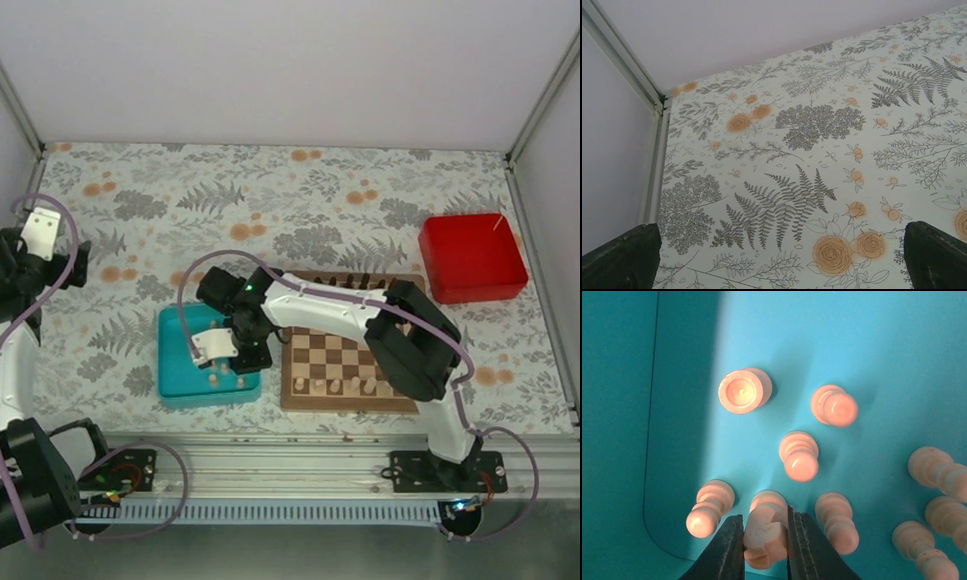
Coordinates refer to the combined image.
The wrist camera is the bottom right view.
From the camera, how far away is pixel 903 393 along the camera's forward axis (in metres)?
0.10

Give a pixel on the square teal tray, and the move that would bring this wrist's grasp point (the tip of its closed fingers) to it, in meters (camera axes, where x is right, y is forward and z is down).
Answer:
(586, 411), offset (-0.051, -0.025, -0.042)

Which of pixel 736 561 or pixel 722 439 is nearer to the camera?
pixel 736 561

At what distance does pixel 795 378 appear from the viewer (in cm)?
10.5

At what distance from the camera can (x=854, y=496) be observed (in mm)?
115

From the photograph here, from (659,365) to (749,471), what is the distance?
59mm

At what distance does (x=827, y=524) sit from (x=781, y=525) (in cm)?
2.0

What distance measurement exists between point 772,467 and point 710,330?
0.06m

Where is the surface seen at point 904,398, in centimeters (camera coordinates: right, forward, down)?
(5.2, 10.5, -1.5)

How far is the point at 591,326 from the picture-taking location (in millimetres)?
67

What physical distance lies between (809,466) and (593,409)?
0.224 feet

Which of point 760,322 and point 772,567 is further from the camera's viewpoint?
point 772,567

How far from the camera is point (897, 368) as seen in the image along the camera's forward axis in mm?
103

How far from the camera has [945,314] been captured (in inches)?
3.89

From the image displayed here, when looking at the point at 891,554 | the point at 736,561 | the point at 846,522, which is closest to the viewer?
the point at 736,561

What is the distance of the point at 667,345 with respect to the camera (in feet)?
0.34

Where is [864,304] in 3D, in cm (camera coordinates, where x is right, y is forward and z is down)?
(3.4, 9.9, -5.0)

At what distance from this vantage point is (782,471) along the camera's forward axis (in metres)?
0.11
